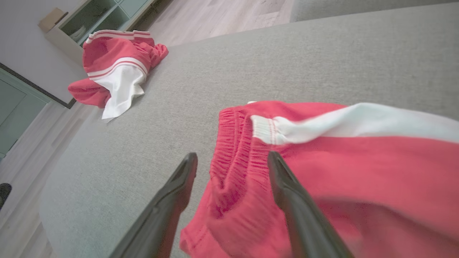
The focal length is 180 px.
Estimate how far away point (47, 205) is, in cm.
33.5
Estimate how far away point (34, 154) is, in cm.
164.8
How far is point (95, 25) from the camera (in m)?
1.563
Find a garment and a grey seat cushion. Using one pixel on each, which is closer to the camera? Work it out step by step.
Garment: at (122, 53), depth: about 33.4 cm
Grey seat cushion: at (378, 56), depth: about 15.9 cm
Depths: 15.9 < 33.4
Answer: grey seat cushion
